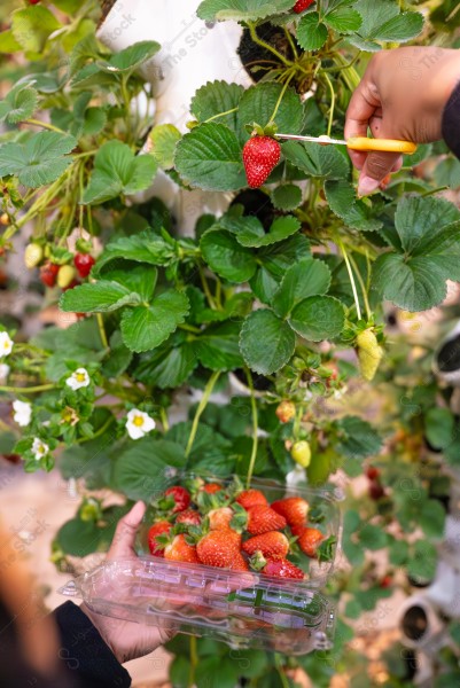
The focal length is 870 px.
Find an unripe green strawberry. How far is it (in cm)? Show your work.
Pixel: (368, 353)
Opposite edges: (367, 329), (369, 381)
Size in pixels = sqrt((369 - 367)^2 + (381 - 329)^2) = 52 px
Actual size: about 3.8 cm
Distance = focal length * actual size / size in pixels = 870 * 3.8 / 52 = 63.6 cm
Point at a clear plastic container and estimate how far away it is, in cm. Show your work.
Pixel: (224, 588)
Opposite edges: (61, 591), (325, 581)
Size in pixels = sqrt((325 - 61)^2 + (591 - 581)^2) = 264 px
Actual size: about 20.6 cm
Distance = focal length * actual size / size in pixels = 870 * 20.6 / 264 = 67.9 cm
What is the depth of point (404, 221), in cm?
66.7
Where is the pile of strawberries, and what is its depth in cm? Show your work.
Pixel: (233, 529)
Opposite edges: (153, 517), (329, 542)
Size in pixels = sqrt((329 - 153)^2 + (542 - 517)^2) = 178 px
Actual size: about 14.2 cm
Distance = focal length * actual size / size in pixels = 870 * 14.2 / 178 = 69.4 cm
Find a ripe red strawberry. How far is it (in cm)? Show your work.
Pixel: (259, 158)
Opposite edges: (251, 188), (266, 137)
Size in pixels = sqrt((266 - 251)^2 + (188 - 137)^2) = 53 px
Actual size: about 3.8 cm
Distance = focal length * actual size / size in pixels = 870 * 3.8 / 53 = 62.4 cm
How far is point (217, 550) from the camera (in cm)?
66.8
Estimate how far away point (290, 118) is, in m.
0.638
